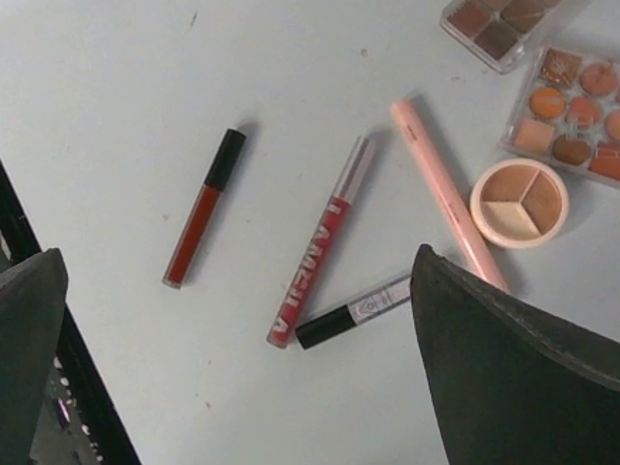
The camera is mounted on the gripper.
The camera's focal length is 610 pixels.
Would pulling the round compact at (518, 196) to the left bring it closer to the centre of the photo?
yes

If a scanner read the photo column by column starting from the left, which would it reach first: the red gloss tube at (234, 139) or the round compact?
the red gloss tube

